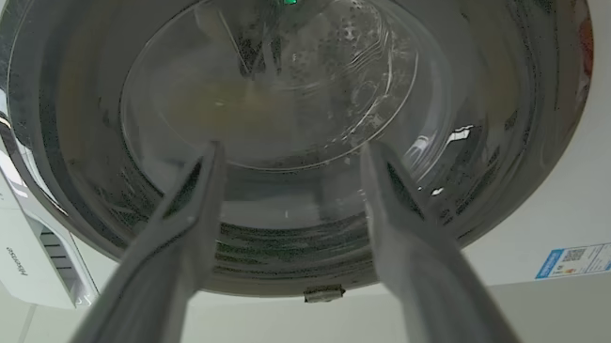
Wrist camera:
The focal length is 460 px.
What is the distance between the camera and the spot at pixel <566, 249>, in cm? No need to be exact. 62 centimeters
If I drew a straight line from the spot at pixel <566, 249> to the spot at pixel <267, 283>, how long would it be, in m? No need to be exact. 0.38 meters
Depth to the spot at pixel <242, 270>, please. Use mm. 544 millimeters
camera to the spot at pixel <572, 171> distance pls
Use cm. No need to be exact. 52 centimeters
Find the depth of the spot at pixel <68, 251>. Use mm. 550 millimeters
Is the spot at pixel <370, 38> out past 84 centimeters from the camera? No
